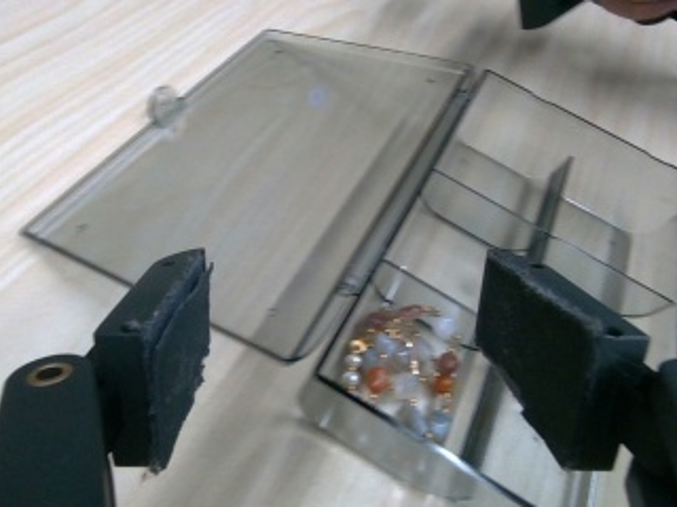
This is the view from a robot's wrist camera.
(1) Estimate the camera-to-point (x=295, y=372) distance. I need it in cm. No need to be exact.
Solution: 17
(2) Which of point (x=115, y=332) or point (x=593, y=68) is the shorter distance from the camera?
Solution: point (x=115, y=332)
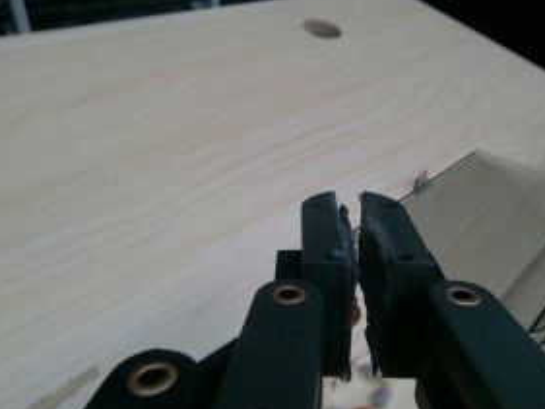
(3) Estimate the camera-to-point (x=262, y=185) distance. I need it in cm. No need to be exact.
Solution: 31
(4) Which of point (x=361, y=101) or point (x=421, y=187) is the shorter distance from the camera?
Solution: point (x=421, y=187)
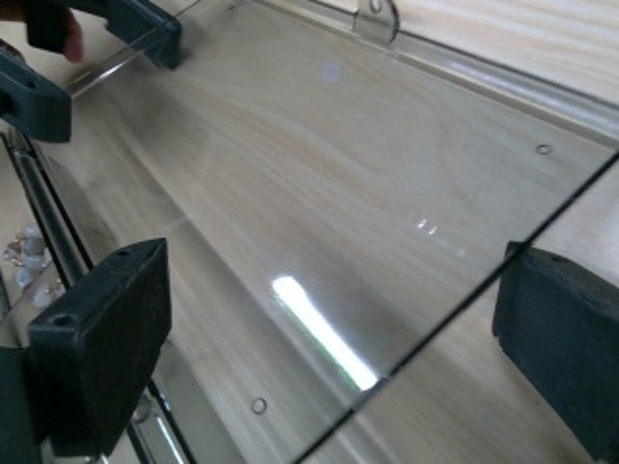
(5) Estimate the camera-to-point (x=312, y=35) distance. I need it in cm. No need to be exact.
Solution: 18
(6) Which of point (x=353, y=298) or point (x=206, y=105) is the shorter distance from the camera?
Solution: point (x=353, y=298)
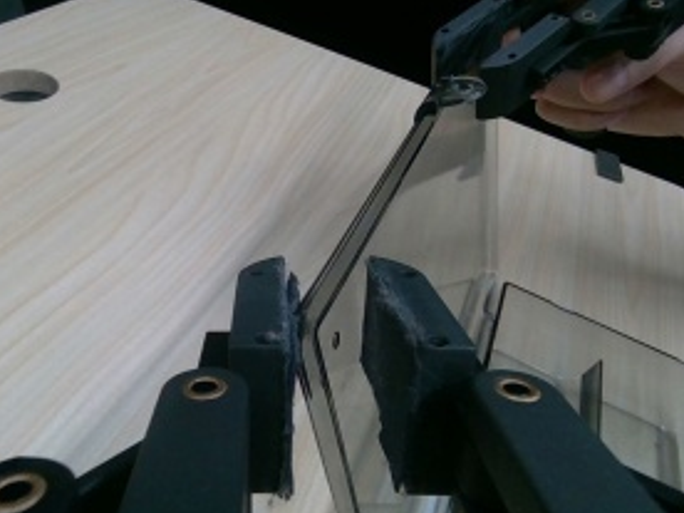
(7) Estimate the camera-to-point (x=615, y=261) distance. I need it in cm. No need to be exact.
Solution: 40
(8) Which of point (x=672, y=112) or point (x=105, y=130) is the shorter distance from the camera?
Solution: point (x=672, y=112)
